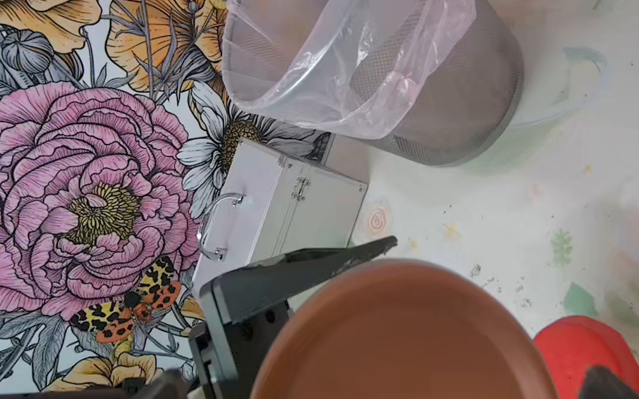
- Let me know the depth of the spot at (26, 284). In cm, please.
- 64.3 centimeters.
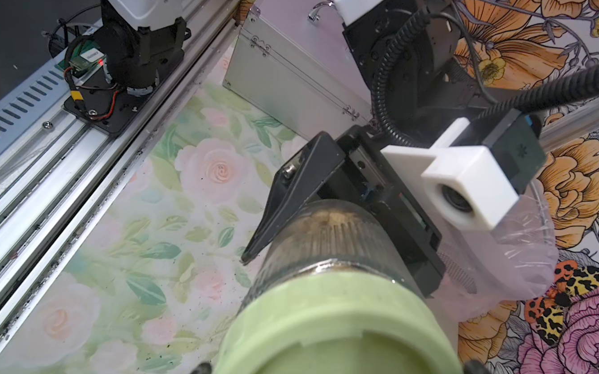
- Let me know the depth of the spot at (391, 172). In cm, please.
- 19.4 centimeters.
